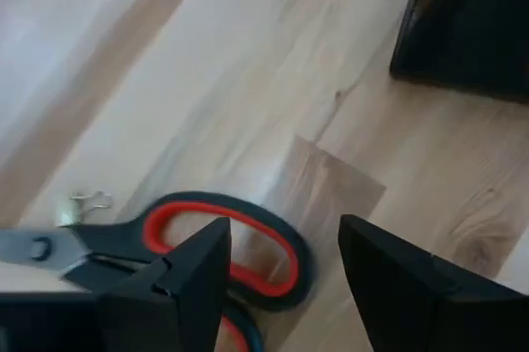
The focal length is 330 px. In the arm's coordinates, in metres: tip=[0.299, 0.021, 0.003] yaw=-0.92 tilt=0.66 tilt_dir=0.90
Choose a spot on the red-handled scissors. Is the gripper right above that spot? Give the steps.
Red-handled scissors: pixel (299, 256)
Spot straight below the gripper: (290, 235)
Gap right in the image ~ 0.003 m
Gap up in the image ~ -0.007 m
Image right, in the arm's axes = (cos(yaw), sin(yaw)) = (cos(-0.92), sin(-0.92)) = (0.606, -0.796)
Image up, in the arm's axes = (-sin(yaw), cos(yaw)) = (0.796, 0.606)
Move = gap right * image right + gap up * image up = 0.003 * (0.606, -0.796) + (-0.007) * (0.796, 0.606) = (-0.004, -0.007) m
New position = tip + move = (0.299, 0.021) + (-0.004, -0.007) = (0.295, 0.014) m
Distance to move = sqrt((-0.004)**2 + (-0.007)**2) = 0.008 m
Lined up (within 0.02 m)? 0.008 < 0.02, so yes
